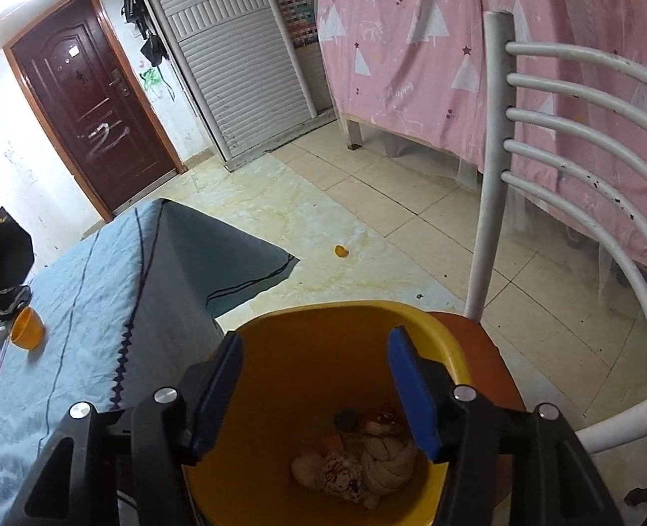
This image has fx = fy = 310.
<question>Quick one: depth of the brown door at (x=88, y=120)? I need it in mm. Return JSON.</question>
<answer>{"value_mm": 1727}</answer>
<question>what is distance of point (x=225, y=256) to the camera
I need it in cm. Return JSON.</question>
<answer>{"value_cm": 36.4}</answer>
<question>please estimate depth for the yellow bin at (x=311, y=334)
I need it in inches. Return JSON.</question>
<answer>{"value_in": 11.4}</answer>
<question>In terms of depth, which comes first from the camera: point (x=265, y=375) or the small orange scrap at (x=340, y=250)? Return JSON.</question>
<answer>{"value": "point (x=265, y=375)"}</answer>
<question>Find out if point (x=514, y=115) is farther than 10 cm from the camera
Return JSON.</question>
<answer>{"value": true}</answer>
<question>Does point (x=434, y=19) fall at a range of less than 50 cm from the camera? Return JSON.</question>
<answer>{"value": false}</answer>
